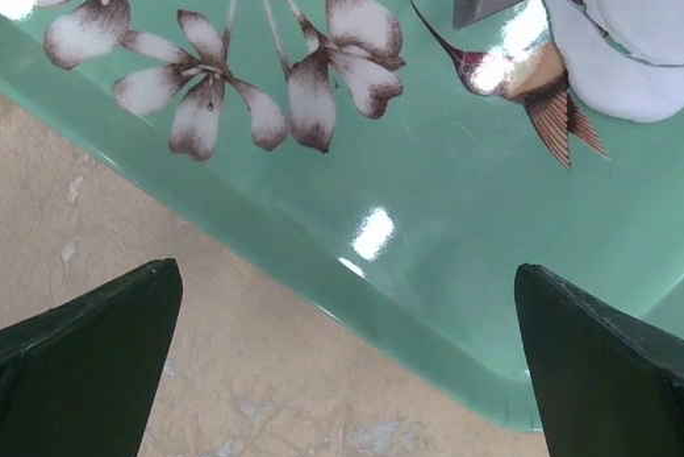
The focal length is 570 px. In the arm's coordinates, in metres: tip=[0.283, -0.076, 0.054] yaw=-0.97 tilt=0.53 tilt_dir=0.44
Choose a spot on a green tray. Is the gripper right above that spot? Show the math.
Green tray: at (396, 224)
Going straight down, the gripper lands at: (338, 216)
Gap right in the image ≈ 0.020 m
Gap up in the image ≈ -0.004 m
Image right, in the arm's axes = (cos(yaw), sin(yaw)) = (cos(-0.97), sin(-0.97)) = (0.565, -0.825)
Image up, in the arm's axes = (-sin(yaw), cos(yaw)) = (0.825, 0.565)
Move = gap right × image right + gap up × image up = 0.020 × (0.565, -0.825) + (-0.004) × (0.825, 0.565) = (0.008, -0.019) m
Goal = tip + move = (0.283, -0.076) + (0.008, -0.019) = (0.291, -0.095) m
Distance to move = √(0.008² + (-0.019)²) = 0.021 m
Lined up (within 0.02 m)? 0.021 ≥ 0.02, so no
